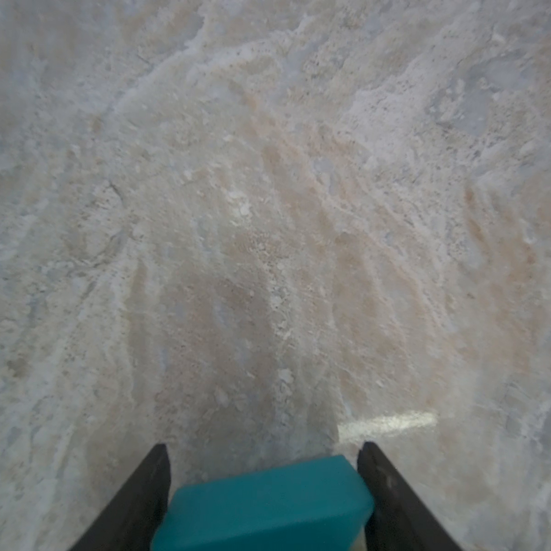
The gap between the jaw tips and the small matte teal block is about 1.8 cm.
